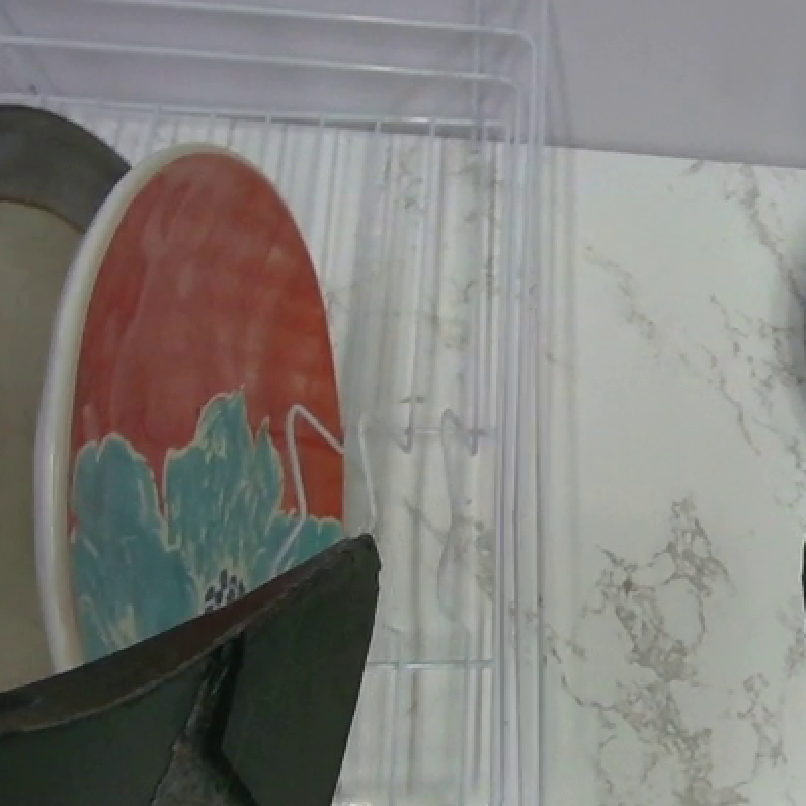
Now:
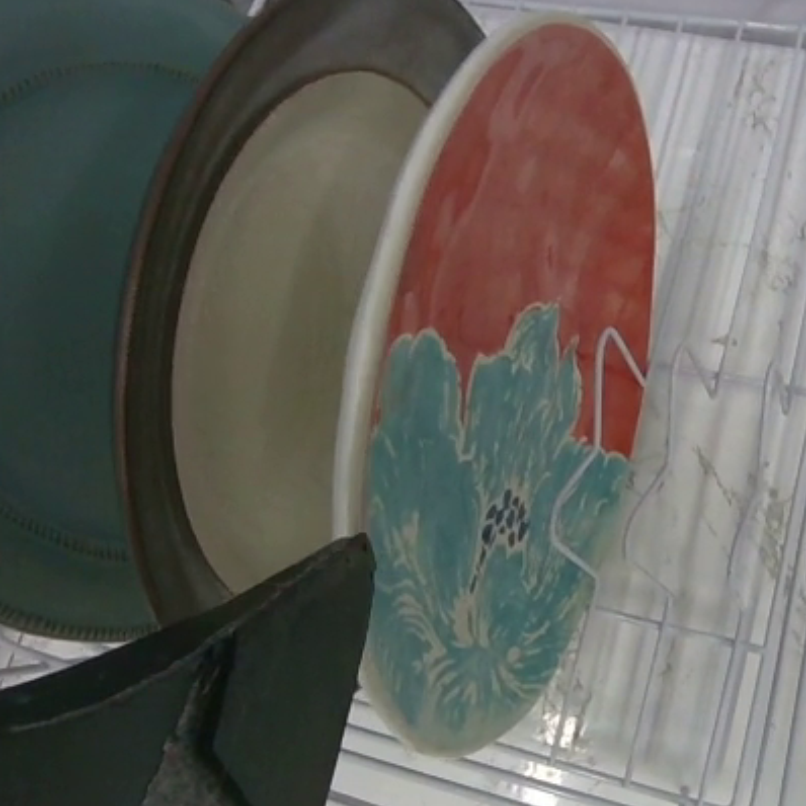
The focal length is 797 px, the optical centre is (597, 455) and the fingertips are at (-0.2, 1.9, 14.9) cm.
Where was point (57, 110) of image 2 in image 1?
out of view
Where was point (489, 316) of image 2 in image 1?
[172, 413]
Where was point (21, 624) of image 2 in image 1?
out of view
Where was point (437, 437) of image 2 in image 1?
[139, 532]
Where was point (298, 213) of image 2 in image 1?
out of view
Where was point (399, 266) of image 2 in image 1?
[74, 381]
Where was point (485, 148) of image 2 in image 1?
[141, 265]
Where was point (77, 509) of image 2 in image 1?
out of view
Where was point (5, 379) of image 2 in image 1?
out of view
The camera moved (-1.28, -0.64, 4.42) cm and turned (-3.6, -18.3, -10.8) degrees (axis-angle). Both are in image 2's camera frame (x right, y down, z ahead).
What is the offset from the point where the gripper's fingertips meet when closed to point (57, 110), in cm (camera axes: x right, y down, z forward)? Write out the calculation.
In image 1: out of view, so can't triangulate
Depth ≈ 23.5 cm
Right of the camera ≈ -16.2 cm
Down from the camera ≈ -10.4 cm
From the fingertips = (right, down, depth) - fingertips = (-16.2, -10.4, 23.5) - (-0.2, 1.9, 14.9) = (-16.0, -12.3, 8.6) cm
Between the fingers? no
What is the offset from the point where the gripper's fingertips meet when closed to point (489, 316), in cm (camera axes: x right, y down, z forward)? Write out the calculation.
In image 1: (172, 413)
Lens distortion: small, but the shift is too small to rely on once the turn is undone
Depth ≈ 22.2 cm
Right of the camera = (x - centre x) * depth / focal length = (489 - 597) * 22.2 / 797 = -3.0 cm
Down from the camera = (y - centre y) * depth / focal length = (316 - 455) * 22.2 / 797 = -3.9 cm
From the fingertips = (right, down, depth) - fingertips = (-3.0, -3.9, 22.2) - (-0.2, 1.9, 14.9) = (-2.8, -5.8, 7.3) cm
Between the fingers? no
